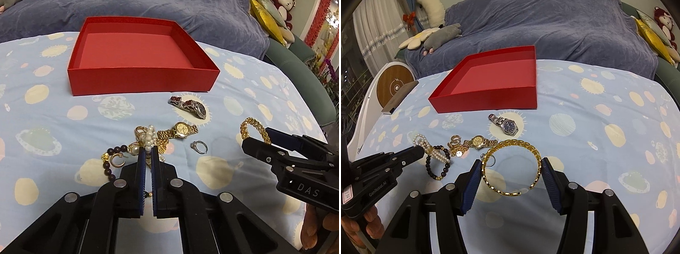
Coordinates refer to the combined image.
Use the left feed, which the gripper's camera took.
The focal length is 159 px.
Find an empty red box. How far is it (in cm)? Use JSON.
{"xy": [134, 53], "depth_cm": 32.3}
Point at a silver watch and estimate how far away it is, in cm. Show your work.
Position in the image: (191, 106)
Edge pixels: (171, 96), (206, 113)
Apparent size = √((206 - 171)² + (113 - 96)²) = 39 px
Actual size ≈ 6.0 cm
Depth = focal length · actual size / apparent size = 159 · 6.0 / 39 = 24.5 cm
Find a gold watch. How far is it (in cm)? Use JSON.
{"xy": [181, 129], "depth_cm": 20.4}
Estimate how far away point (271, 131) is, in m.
0.162
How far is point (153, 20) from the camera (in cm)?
37.2
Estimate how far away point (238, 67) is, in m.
0.398
